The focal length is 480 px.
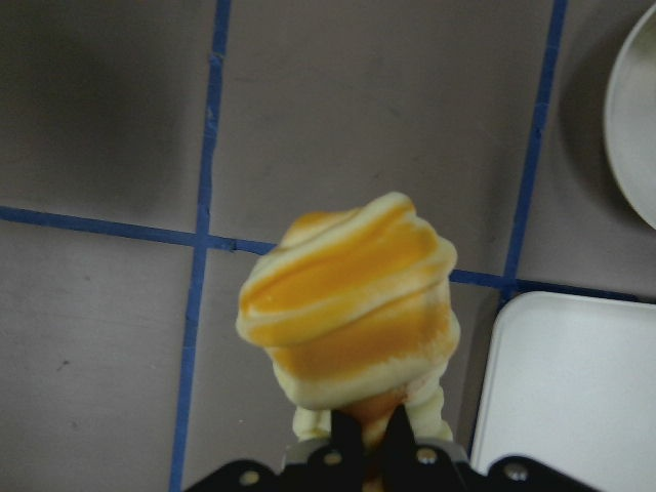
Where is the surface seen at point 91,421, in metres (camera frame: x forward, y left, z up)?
(0.380, 0.190, -0.140)

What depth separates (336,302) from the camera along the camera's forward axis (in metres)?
0.121

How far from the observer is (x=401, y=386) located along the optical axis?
13.1cm

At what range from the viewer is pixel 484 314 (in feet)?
1.232

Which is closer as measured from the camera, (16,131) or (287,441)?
(16,131)

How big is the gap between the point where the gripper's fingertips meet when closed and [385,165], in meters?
0.230

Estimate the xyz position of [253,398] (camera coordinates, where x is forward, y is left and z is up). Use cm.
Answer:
(38.1, 6.1, -12.2)

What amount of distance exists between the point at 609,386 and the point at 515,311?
0.103 m

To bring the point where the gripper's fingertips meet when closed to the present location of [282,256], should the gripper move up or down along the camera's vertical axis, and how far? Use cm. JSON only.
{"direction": "up", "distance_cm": 5.5}

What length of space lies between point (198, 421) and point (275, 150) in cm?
22.4

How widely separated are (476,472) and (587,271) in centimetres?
31.0

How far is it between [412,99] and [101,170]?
23.3 centimetres

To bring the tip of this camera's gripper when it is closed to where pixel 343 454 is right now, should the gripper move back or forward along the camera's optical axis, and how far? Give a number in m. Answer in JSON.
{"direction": "back", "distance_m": 0.045}

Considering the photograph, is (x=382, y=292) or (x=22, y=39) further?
(x=22, y=39)

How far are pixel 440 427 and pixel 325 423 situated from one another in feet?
0.112

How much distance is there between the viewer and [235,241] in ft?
1.184

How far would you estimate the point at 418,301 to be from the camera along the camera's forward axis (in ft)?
0.412

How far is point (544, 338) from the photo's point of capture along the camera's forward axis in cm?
37.6

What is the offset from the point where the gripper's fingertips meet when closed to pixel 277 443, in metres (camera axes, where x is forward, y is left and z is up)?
(0.228, 0.055, -0.103)

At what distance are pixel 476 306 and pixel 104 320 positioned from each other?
289mm

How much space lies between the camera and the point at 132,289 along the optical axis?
0.364 m

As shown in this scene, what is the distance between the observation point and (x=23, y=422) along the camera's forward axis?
14.88 inches

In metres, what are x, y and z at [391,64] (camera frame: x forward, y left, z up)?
(0.345, -0.044, 0.132)

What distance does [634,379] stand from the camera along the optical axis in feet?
1.254

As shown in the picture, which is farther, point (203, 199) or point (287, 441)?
point (287, 441)
